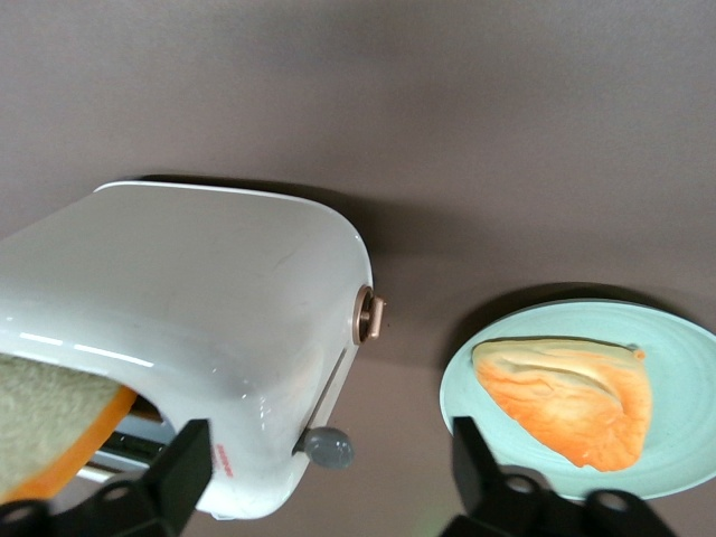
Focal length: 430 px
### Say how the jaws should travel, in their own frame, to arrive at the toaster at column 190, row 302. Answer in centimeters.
Go 6.7cm to the left, 3.4cm up and 4.1cm forward.

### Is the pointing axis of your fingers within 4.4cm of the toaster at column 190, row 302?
nope

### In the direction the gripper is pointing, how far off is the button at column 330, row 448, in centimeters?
The button at column 330, row 448: 3.6cm.

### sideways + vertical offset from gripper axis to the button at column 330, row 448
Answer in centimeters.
The alignment correction needed for the button at column 330, row 448 in the gripper's frame is 0.5cm to the left and 3.3cm down.

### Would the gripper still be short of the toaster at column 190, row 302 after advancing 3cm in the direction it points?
yep

